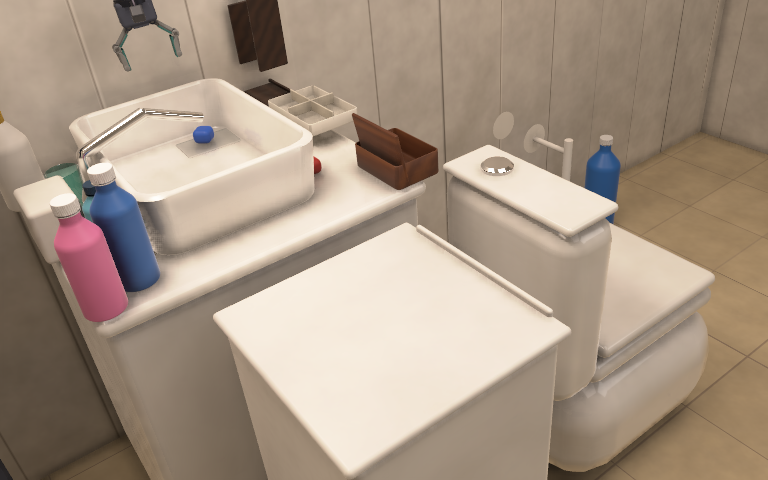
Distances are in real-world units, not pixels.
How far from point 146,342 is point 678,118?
8.756 ft

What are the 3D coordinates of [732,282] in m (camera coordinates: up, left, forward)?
(-0.144, -1.180, 2.335)

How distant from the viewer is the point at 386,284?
3.890ft

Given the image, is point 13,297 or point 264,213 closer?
point 264,213

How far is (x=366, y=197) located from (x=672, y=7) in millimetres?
1969

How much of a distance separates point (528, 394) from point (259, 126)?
2.640ft

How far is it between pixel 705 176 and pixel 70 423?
256.0 cm

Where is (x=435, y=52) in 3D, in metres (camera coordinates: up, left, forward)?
(0.568, -0.156, 2.091)

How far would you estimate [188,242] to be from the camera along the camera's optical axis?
4.068ft

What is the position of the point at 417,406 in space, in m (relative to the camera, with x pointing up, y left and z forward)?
(-0.230, -0.046, 0.954)

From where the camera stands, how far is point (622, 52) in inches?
104.00

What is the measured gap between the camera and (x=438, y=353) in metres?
1.036

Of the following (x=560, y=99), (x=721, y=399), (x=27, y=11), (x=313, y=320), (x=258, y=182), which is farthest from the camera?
(x=560, y=99)

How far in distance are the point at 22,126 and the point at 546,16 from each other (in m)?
1.639

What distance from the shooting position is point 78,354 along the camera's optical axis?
5.916 ft

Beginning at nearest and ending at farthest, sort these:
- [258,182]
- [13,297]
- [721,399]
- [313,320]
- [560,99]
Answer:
[313,320], [258,182], [13,297], [721,399], [560,99]

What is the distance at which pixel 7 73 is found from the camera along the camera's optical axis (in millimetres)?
1432

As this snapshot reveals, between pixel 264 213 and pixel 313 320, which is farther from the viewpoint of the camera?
pixel 264 213

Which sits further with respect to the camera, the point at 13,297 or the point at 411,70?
the point at 411,70

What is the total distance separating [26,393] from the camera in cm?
176.2

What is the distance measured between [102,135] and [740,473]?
168.0 cm

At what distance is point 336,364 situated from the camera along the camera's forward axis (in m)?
1.035

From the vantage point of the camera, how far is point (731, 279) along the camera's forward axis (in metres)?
2.349
